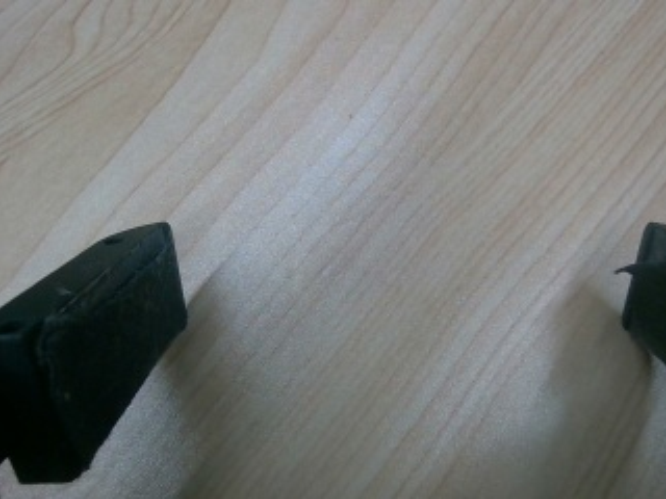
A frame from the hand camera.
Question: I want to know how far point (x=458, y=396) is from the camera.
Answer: Its depth is about 0.088 meters.

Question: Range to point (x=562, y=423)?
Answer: Its depth is about 0.085 meters.

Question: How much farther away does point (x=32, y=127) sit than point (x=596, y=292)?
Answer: It's 0.027 meters farther away.

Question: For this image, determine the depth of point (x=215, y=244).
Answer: About 0.105 meters from the camera.

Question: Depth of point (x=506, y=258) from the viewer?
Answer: Maybe 0.098 meters.

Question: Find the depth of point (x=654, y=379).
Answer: The depth is 0.086 meters.

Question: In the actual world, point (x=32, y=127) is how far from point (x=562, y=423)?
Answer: 0.142 meters

